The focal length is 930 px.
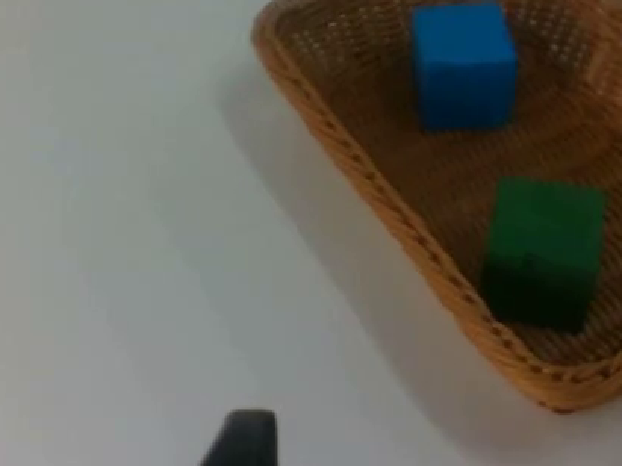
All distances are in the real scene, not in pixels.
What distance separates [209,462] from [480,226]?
1.323 feet

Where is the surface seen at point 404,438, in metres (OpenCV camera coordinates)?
(0.043, 0.093, 0.425)

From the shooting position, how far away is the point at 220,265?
49.2cm

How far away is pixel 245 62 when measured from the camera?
595 millimetres

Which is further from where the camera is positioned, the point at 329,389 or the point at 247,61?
the point at 247,61

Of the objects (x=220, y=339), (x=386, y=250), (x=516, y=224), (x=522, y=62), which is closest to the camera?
(x=516, y=224)

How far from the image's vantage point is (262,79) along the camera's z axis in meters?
0.584

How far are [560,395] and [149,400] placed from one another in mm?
191

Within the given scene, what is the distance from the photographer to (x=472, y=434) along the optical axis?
16.74 inches

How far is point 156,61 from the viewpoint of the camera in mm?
599

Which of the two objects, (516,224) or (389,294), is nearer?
(516,224)

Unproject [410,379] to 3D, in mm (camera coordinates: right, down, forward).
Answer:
(48, 70, 444)

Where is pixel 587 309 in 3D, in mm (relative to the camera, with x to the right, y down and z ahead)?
(126, 35, 425)

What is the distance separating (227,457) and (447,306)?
31.0cm

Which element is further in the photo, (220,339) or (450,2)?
(450,2)

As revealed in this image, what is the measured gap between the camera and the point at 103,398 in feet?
1.460

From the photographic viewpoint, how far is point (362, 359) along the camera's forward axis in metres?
0.452

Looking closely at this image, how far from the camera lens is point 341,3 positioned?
0.541 metres

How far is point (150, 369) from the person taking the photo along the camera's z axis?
0.453 metres

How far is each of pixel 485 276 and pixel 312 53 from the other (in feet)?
0.629

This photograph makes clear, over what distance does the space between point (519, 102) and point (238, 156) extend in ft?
0.553

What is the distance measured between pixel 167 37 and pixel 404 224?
0.267m

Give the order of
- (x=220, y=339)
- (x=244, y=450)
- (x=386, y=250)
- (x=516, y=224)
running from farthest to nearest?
1. (x=386, y=250)
2. (x=220, y=339)
3. (x=516, y=224)
4. (x=244, y=450)
